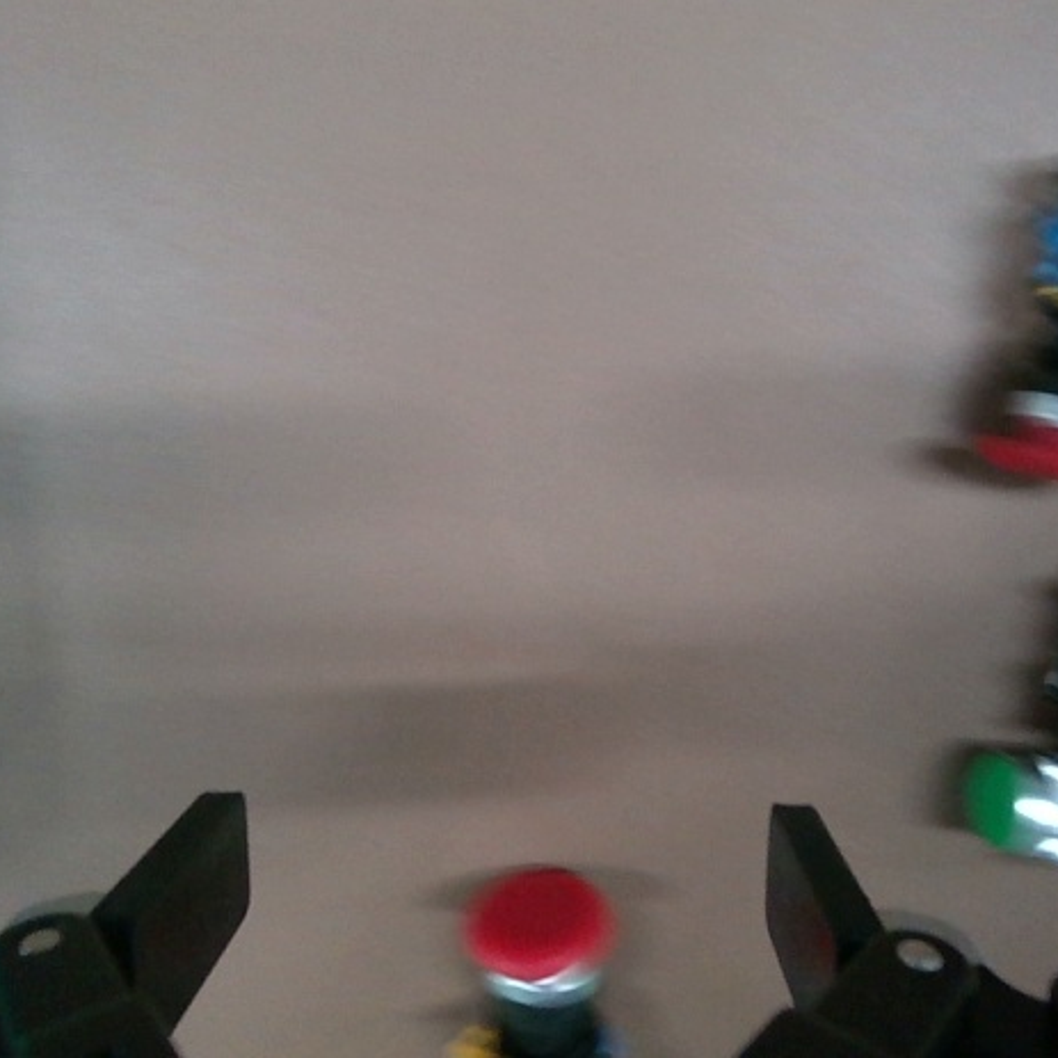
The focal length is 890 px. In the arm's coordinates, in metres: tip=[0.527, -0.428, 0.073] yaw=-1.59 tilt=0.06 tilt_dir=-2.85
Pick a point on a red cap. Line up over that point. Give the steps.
Red cap: pixel (540, 935)
Spot straight below the gripper: (521, 708)
Error right in the image ≈ 0.004 m
Error up in the image ≈ -0.051 m
Image right, in the arm's axes = (cos(yaw), sin(yaw)) = (cos(-1.59), sin(-1.59)) = (-0.019, -1.000)
Image up, in the arm's axes = (-sin(yaw), cos(yaw)) = (1.000, -0.019)
Move = error right · image right + error up · image up = 0.004 · (-0.019, -1.000) + (-0.051) · (1.000, -0.019) = (-0.051, -0.003) m
Target = tip + move = (0.527, -0.428) + (-0.051, -0.003) = (0.476, -0.431) m
Distance to move = √((-0.051)² + (-0.003)²) = 0.051 m
Lined up before the move (within 0.02 m)? 0.051 ≥ 0.02, so no
